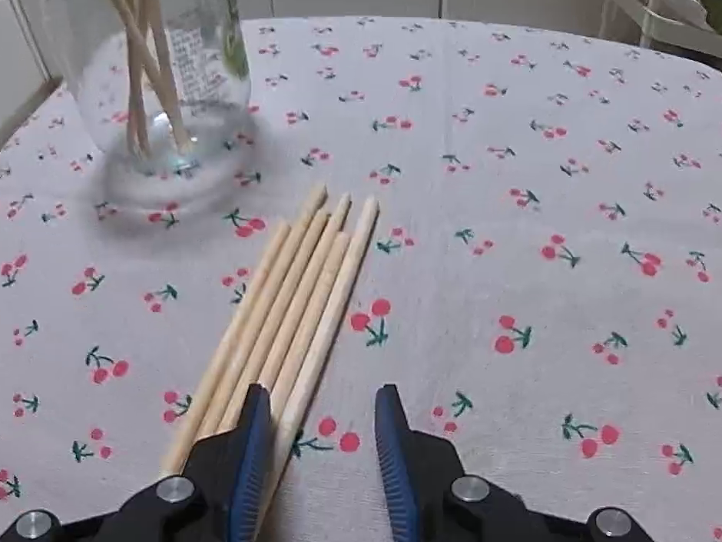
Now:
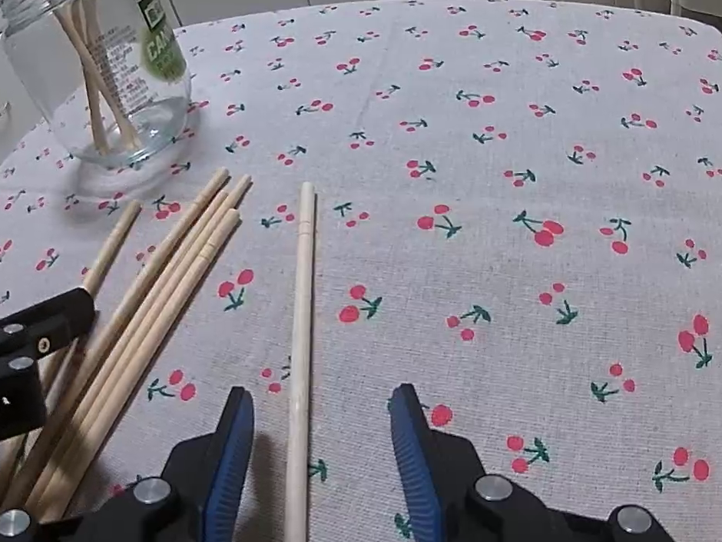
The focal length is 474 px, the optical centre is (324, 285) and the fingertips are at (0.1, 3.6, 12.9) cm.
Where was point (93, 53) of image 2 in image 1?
[148, 35]
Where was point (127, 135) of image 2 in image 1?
[178, 137]
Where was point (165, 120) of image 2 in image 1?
[214, 124]
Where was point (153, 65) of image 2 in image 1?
[229, 57]
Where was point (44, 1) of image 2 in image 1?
out of view
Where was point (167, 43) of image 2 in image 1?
[239, 35]
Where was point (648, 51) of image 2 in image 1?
[675, 93]
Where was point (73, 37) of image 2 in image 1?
[125, 14]
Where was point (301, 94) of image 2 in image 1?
[369, 109]
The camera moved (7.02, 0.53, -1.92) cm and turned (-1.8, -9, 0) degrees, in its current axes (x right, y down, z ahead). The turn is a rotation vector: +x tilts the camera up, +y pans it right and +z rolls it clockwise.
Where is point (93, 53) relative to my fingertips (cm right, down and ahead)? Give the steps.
In image 1: (148, 35)
Lens distortion: too large to triangulate
Depth by eye ≈ 17.9 cm
Right of the camera ≈ -10.6 cm
Down from the camera ≈ -10.6 cm
Offset = (right, down, depth) − fingertips = (-10.6, -10.6, 17.9) − (0.1, 3.6, 12.9) = (-10.7, -14.2, 5.0) cm
Between the fingers? no
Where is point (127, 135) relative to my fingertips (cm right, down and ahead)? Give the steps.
In image 1: (178, 137)
Lens distortion: too large to triangulate
Depth by eye ≈ 21.9 cm
Right of the camera ≈ -10.0 cm
Down from the camera ≈ -7.7 cm
Offset = (right, down, depth) − fingertips = (-10.0, -7.7, 21.9) − (0.1, 3.6, 12.9) = (-10.1, -11.3, 9.0) cm
Between the fingers? no
